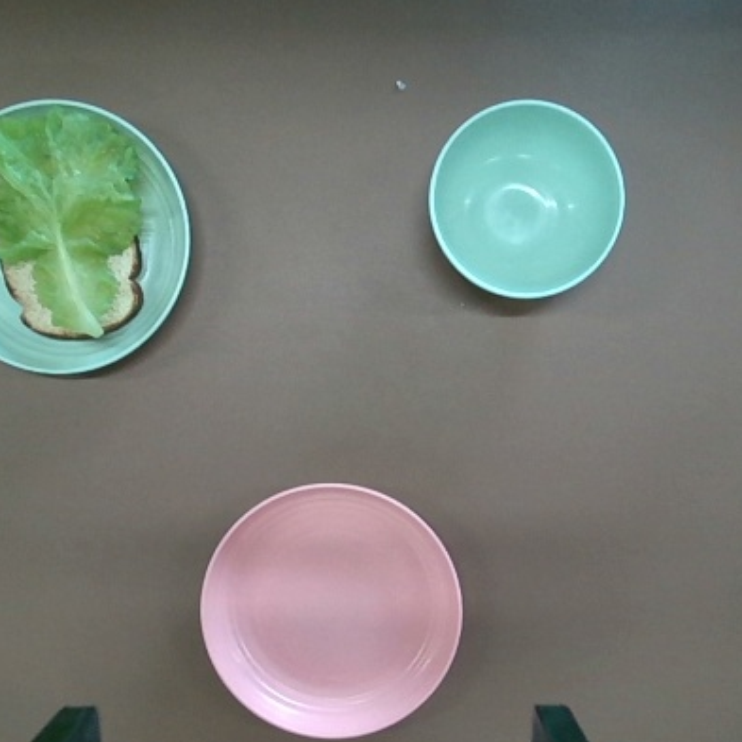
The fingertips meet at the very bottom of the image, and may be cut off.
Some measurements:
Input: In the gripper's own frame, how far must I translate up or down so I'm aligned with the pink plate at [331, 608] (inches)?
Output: 3.9in down.
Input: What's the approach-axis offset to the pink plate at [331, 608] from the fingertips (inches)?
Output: 15.7in.
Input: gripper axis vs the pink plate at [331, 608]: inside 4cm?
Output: No.
